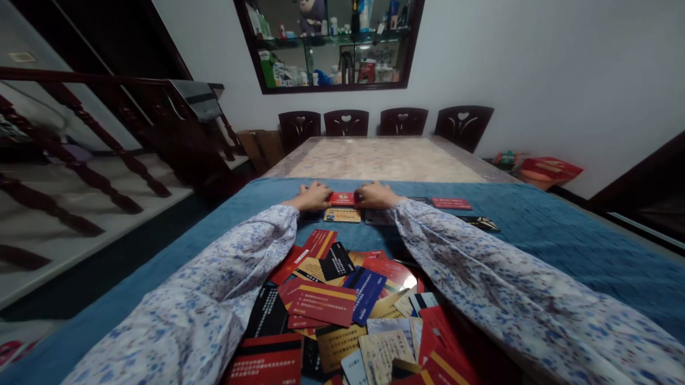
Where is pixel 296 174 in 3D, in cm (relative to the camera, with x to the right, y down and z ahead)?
(-18.4, -9.5, 69.5)

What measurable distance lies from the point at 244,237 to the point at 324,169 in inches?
21.45

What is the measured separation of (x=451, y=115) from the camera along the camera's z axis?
62.66 inches

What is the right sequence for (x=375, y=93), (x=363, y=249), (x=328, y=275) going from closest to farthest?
(x=328, y=275) → (x=363, y=249) → (x=375, y=93)

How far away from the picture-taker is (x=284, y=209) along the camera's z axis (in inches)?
12.43

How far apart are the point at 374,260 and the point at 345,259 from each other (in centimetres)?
5.1

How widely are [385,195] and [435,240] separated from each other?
0.14 metres

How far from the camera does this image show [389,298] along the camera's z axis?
0.25 meters

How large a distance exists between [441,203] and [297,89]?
185.5cm

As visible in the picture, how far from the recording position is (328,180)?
0.62 meters

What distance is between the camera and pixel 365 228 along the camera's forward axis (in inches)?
15.50

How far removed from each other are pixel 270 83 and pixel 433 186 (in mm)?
1865

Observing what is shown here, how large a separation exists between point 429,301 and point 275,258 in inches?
9.21

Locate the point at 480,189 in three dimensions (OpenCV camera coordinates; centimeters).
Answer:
(42.4, -1.1, 56.2)

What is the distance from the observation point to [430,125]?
1.65m

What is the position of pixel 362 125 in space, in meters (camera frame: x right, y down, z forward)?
(0.188, -0.826, 1.670)

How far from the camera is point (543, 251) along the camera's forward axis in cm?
34.4

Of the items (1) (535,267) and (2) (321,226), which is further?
(2) (321,226)

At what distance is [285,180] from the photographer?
2.051 feet

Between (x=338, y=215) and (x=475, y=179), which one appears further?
(x=475, y=179)

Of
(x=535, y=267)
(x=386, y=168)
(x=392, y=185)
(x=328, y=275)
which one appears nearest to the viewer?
(x=535, y=267)

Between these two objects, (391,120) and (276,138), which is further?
(276,138)

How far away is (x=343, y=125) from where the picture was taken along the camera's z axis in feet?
5.45
